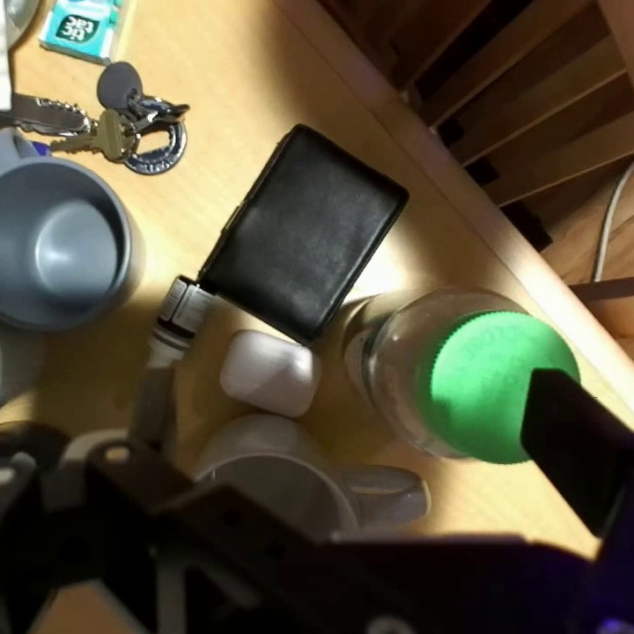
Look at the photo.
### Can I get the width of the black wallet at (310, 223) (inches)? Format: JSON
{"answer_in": 3.2}

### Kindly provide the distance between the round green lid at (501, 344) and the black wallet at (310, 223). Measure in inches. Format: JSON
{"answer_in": 7.8}

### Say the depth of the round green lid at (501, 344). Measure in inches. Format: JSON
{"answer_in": 7.7}

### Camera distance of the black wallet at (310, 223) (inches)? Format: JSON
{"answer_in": 15.0}

